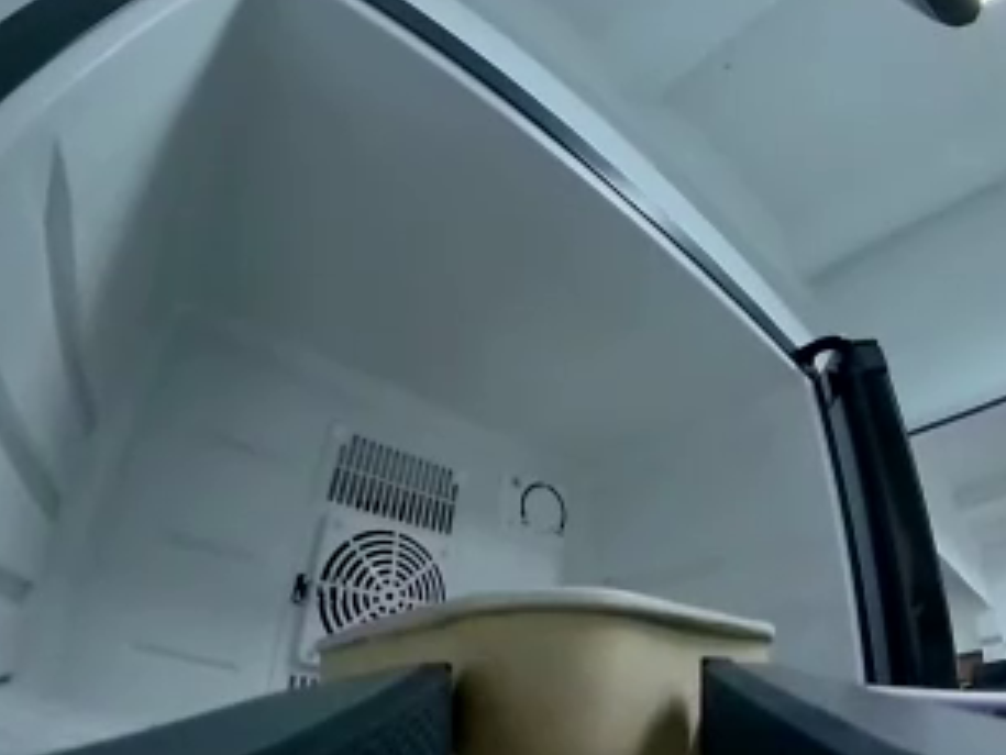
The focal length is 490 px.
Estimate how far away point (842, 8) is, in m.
1.515
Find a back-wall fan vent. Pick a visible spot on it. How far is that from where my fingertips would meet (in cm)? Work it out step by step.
Where the fingertips would meet: at (606, 656), depth: about 11.0 cm
Back-wall fan vent: at (377, 476), depth: about 31.2 cm
Ahead = object depth - fingertip depth = 31.2 - 11.0 = 20.2 cm
Right of the fingertips: about -13.5 cm
Down from the fingertips: about -2.2 cm
Total distance = sqrt(ahead^2 + right^2 + down^2) = sqrt(20.2^2 + (-13.5)^2 + (-2.2)^2) = 24.4 cm
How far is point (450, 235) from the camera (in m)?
0.224
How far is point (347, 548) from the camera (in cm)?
28.0
